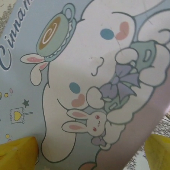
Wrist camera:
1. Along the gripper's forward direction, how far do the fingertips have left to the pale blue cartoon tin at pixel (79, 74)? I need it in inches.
Estimated 0.3 in.
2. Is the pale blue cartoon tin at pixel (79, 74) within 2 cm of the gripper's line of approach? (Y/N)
N
